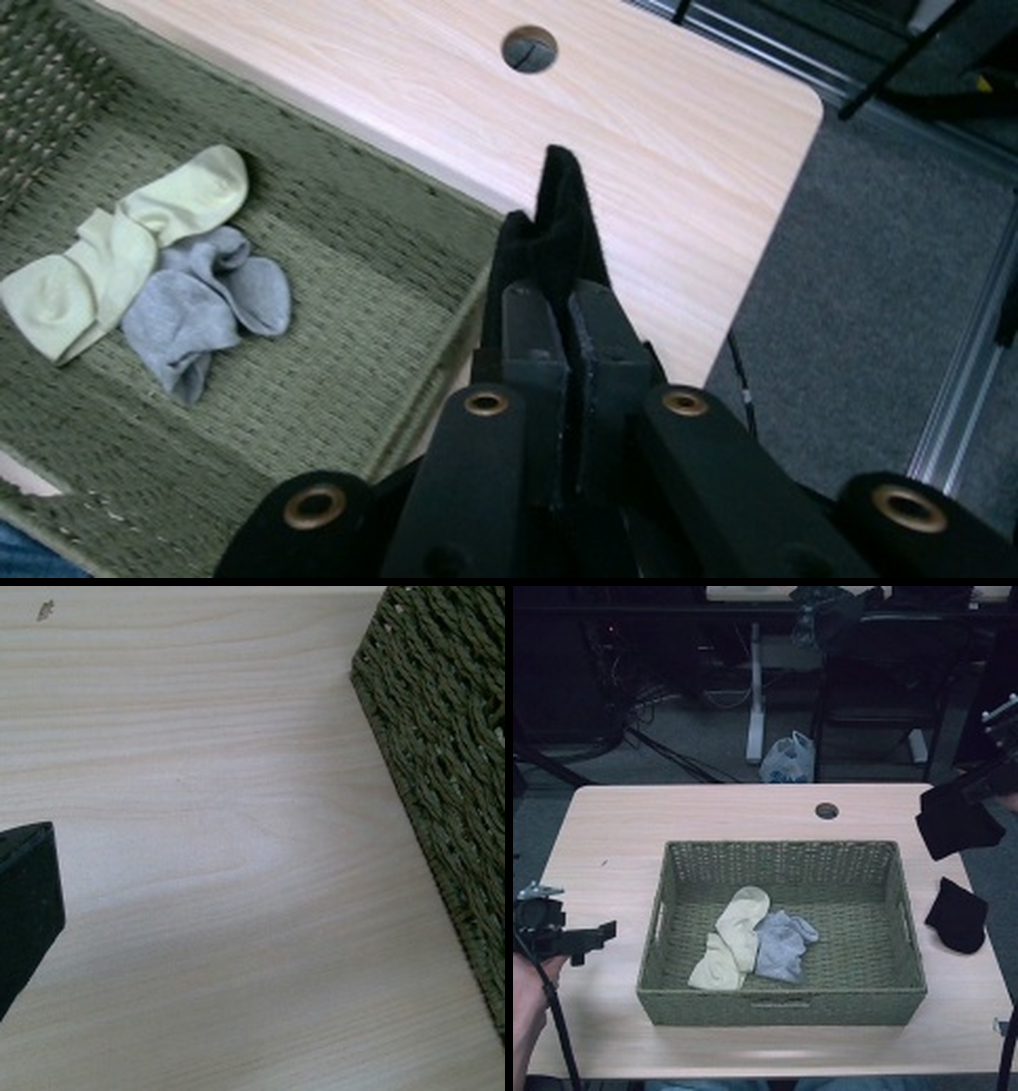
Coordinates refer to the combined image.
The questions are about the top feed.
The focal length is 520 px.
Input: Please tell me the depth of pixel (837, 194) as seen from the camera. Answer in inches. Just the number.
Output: 43.7
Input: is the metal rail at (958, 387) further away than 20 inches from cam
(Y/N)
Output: Y
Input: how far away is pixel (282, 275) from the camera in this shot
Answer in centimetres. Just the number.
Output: 39.3
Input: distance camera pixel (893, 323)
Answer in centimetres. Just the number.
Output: 104.9
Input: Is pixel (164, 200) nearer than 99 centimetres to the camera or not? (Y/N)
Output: Y
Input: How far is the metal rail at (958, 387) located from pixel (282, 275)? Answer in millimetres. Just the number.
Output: 1251
